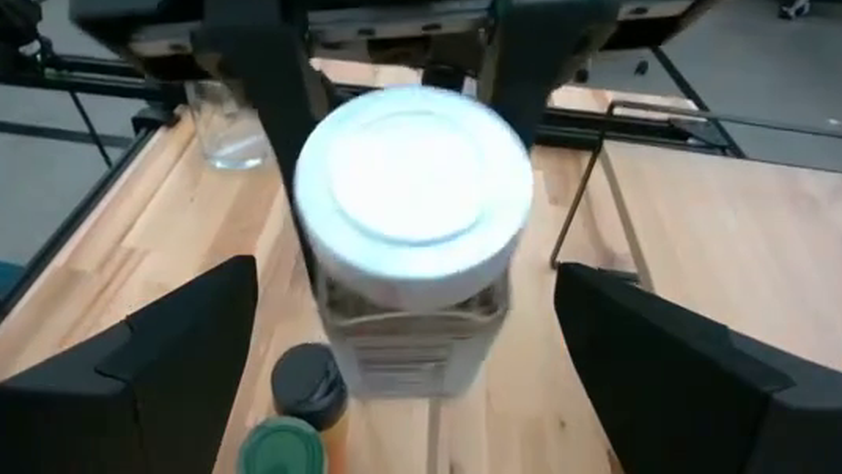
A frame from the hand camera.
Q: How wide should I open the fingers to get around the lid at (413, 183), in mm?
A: About 44 millimeters.
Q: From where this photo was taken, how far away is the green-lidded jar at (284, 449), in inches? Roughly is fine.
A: About 10 inches.
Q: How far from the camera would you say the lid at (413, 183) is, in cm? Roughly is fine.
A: About 10 centimeters.
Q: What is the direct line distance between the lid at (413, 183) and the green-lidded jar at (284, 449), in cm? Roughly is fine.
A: About 22 centimeters.
